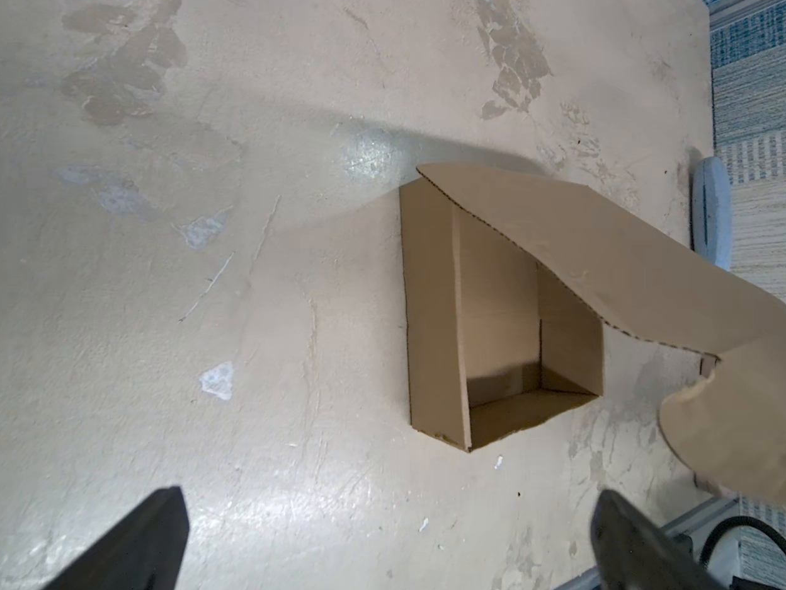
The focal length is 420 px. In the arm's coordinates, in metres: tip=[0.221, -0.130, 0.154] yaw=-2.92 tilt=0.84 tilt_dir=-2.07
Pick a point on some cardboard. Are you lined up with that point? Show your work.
Cardboard: at (495, 379)
Going straight down, the gripper lands at: (208, 414)
Offset right in the picture: about 0.214 m
Offset up in the picture: about 0.001 m
Picture right, in the arm's axes = (cos(yaw), sin(yaw)) = (cos(-2.92), sin(-2.92)) = (-0.976, -0.220)
Picture up, in the arm's axes = (-sin(yaw), cos(yaw)) = (0.220, -0.976)
Move = offset right * picture right + offset up * picture up = 0.214 * (-0.976, -0.220) + 0.001 * (0.220, -0.976) = (-0.209, -0.048) m
New position = tip + move = (0.221, -0.130) + (-0.209, -0.048) = (0.012, -0.178) m
Distance to move = sqrt((-0.209)^2 + (-0.048)^2) = 0.214 m
Lined up (within 0.02 m)? 0.214 >= 0.02, so no
